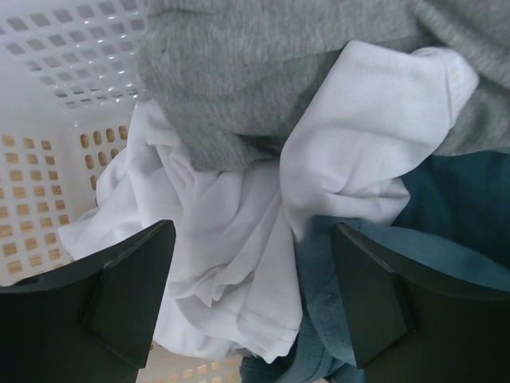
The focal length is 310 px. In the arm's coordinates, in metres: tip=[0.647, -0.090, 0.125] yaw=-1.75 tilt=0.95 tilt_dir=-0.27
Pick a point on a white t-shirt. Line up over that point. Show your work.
White t-shirt: at (223, 239)
Spot straight below the gripper: (246, 226)
Offset right in the picture ≈ -0.013 m
Offset up in the picture ≈ -0.007 m
Picture right, in the arm's axes = (cos(yaw), sin(yaw)) = (cos(-1.75), sin(-1.75)) = (-0.178, -0.984)
Picture up, in the arm's axes = (-sin(yaw), cos(yaw)) = (0.984, -0.178)
Move = offset right · picture right + offset up · picture up = -0.013 · (-0.178, -0.984) + (-0.007) · (0.984, -0.178) = (-0.005, 0.014) m
New position = tip + move = (0.647, -0.090) + (-0.005, 0.014) = (0.642, -0.076) m
Length of the move = √((-0.005)² + 0.014²) = 0.015 m
Lined up before moving (within 0.02 m)? 0.015 < 0.02, so yes
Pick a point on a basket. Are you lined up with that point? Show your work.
Basket: at (48, 48)
Spot straight below the gripper: (246, 226)
Offset right in the picture ≈ -0.108 m
Offset up in the picture ≈ 0.094 m
Picture right, in the arm's axes = (cos(yaw), sin(yaw)) = (cos(-1.75), sin(-1.75)) = (-0.178, -0.984)
Picture up, in the arm's axes = (-sin(yaw), cos(yaw)) = (0.984, -0.178)
Move = offset right · picture right + offset up · picture up = -0.108 · (-0.178, -0.984) + 0.094 · (0.984, -0.178) = (0.112, 0.090) m
New position = tip + move = (0.647, -0.090) + (0.112, 0.090) = (0.759, 0.000) m
Length of the move = √(0.112² + 0.090²) = 0.144 m
Lined up (within 0.02 m)? 0.144 ≥ 0.02, so no
